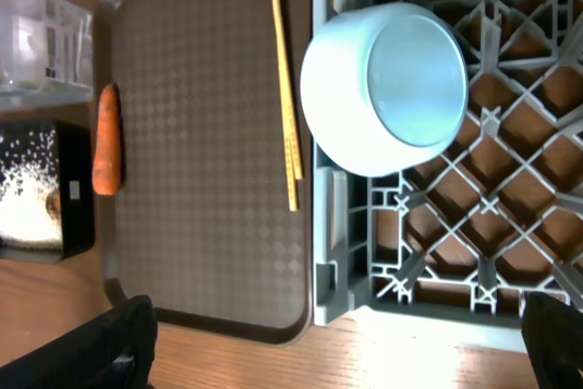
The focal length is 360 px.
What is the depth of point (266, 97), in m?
0.36
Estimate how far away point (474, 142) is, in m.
0.28
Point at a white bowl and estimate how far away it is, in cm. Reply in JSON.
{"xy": [384, 76], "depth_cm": 20.1}
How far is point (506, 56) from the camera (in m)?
0.28
